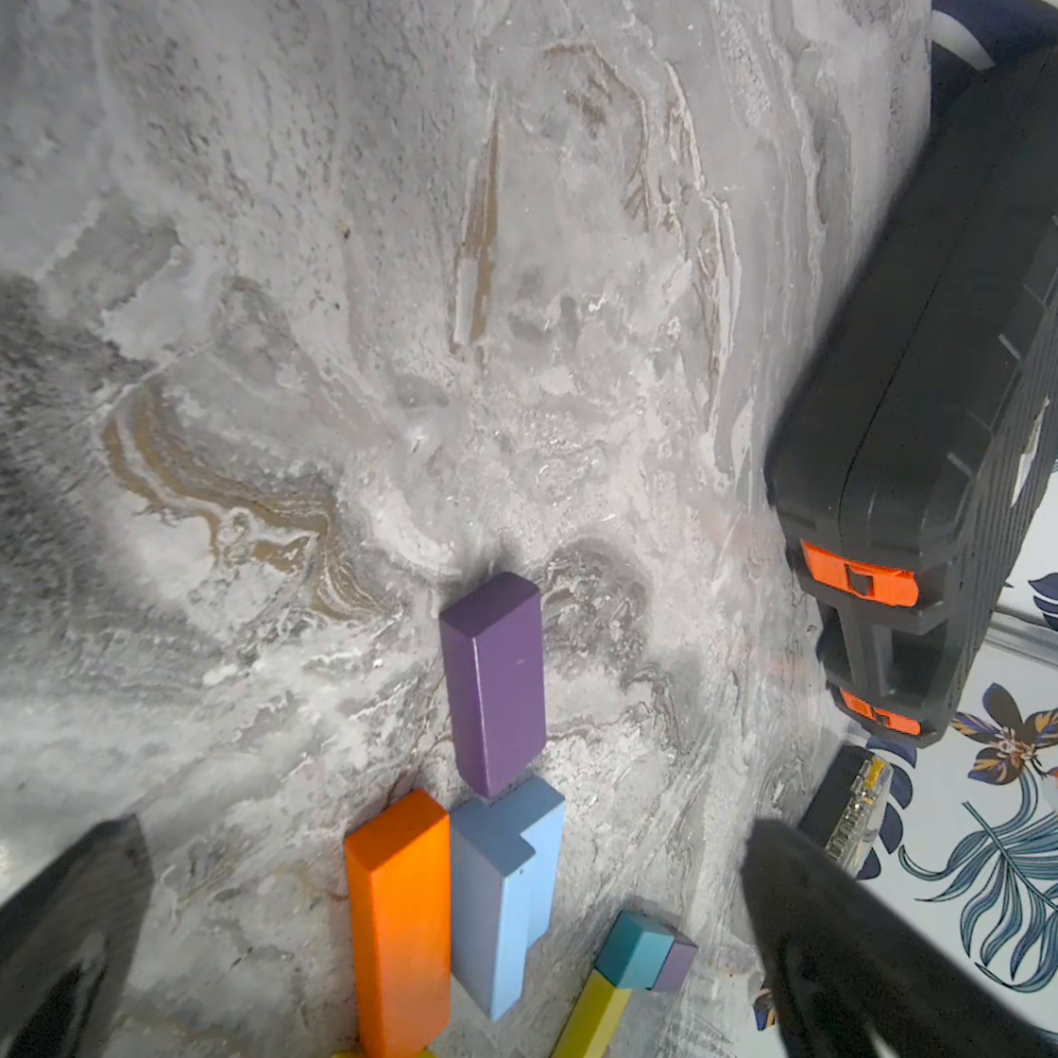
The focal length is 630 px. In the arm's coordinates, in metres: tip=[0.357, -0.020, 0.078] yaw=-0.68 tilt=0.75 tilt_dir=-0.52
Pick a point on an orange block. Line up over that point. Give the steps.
Orange block: pixel (401, 935)
Going straight down, the gripper lands at: (241, 662)
Error right in the image: about 0.031 m
Error up in the image: about -0.094 m
Image right, in the arm's axes = (cos(yaw), sin(yaw)) = (cos(-0.68), sin(-0.68)) = (0.778, -0.629)
Image up, in the arm's axes = (-sin(yaw), cos(yaw)) = (0.629, 0.778)
Move = error right * image right + error up * image up = 0.031 * (0.778, -0.629) + (-0.094) * (0.629, 0.778) = (-0.035, -0.093) m
Goal = tip + move = (0.357, -0.020) + (-0.035, -0.093) = (0.322, -0.113) m
Distance to move = sqrt((-0.035)^2 + (-0.093)^2) = 0.099 m
Lined up already (within 0.02 m)? 0.099 >= 0.02, so no
